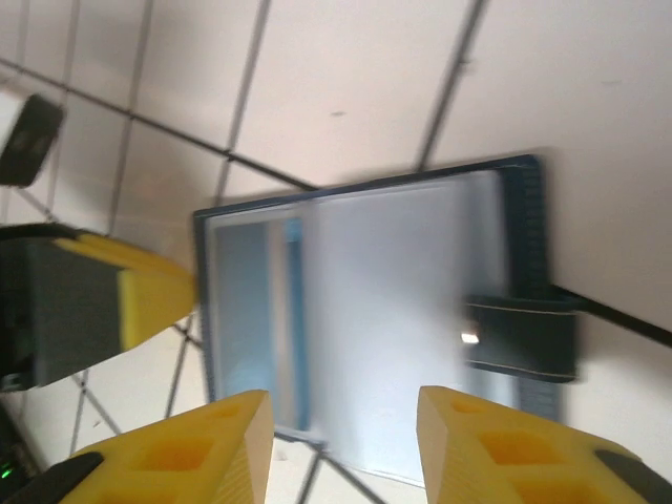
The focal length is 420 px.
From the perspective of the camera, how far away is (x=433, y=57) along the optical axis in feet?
0.456

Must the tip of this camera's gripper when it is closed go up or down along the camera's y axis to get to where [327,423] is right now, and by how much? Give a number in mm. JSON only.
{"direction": "down", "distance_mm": 31}

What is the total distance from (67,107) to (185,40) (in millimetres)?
148

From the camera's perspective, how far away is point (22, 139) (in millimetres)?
180

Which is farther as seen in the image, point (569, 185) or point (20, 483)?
point (20, 483)

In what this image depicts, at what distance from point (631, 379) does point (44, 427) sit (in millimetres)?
422

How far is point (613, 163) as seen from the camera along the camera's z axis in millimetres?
110

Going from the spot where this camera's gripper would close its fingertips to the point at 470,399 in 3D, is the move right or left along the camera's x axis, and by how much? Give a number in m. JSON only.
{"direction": "right", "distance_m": 0.025}

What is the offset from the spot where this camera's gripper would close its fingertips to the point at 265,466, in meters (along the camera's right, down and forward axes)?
(-0.017, 0.010, -0.006)

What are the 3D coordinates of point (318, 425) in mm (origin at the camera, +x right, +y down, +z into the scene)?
(-7, 67, 164)

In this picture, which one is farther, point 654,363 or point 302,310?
point 302,310

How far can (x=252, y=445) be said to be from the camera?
7.6 centimetres

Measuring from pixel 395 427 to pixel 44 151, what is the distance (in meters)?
0.207

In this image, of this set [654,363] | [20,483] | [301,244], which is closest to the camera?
[654,363]

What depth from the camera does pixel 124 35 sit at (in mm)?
256

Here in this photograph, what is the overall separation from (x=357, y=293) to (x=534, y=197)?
0.215ft

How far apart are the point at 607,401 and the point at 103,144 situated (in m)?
0.304

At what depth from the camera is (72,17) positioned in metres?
0.296

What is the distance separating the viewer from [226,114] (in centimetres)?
20.1

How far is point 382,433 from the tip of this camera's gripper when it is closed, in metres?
0.065

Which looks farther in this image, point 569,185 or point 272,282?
point 272,282

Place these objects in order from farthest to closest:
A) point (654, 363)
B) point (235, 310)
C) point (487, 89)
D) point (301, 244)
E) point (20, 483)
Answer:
point (20, 483) → point (235, 310) → point (301, 244) → point (487, 89) → point (654, 363)

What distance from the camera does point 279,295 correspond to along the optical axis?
0.171 m

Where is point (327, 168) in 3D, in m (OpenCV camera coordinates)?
(-0.003, -0.035, 0.166)

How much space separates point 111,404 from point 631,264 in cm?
30.3

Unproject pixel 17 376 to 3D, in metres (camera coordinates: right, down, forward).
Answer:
(-0.131, 0.049, 0.169)

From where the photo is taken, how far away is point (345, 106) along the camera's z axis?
6.30 inches
